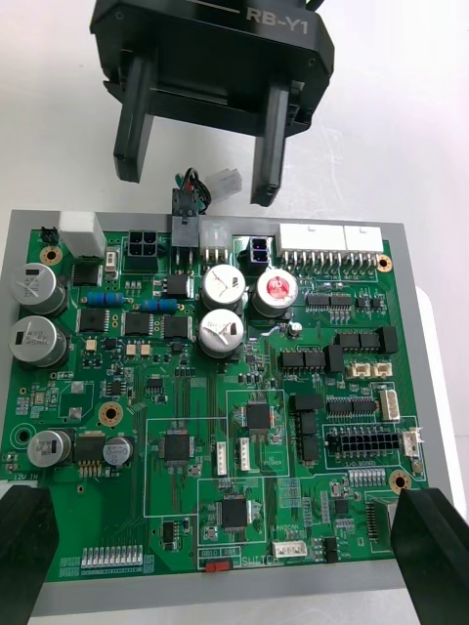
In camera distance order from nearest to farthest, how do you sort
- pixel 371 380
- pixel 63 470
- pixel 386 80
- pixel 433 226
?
pixel 63 470
pixel 371 380
pixel 433 226
pixel 386 80

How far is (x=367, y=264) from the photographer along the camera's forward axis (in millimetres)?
184

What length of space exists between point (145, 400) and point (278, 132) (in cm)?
14.0

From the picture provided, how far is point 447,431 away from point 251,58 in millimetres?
211

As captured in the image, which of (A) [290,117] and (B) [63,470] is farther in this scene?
(A) [290,117]

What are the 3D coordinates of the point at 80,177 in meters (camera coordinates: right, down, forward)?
(-0.135, -0.125, 0.348)

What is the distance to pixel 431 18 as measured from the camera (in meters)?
0.495

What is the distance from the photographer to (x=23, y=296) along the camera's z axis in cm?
14.4

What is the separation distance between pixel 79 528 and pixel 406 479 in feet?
0.426

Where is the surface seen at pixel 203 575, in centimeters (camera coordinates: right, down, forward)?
(-0.9, 9.6, 14.0)

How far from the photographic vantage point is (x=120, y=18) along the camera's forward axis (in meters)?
0.168

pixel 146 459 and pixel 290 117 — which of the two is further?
pixel 290 117

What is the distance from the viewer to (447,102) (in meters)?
0.454

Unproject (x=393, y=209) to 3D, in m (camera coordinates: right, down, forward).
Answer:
(0.169, -0.107, 0.393)

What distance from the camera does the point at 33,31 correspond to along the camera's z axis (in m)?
0.393

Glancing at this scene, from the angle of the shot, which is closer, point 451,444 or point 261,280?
point 261,280

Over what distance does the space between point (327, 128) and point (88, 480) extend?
1.339 ft

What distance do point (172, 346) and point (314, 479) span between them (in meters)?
0.079

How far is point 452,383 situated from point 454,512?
0.298m

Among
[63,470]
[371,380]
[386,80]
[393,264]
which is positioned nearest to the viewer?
[63,470]

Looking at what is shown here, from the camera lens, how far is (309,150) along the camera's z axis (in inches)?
15.69

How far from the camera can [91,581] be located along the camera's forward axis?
0.135 metres

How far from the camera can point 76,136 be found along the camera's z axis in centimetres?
36.0
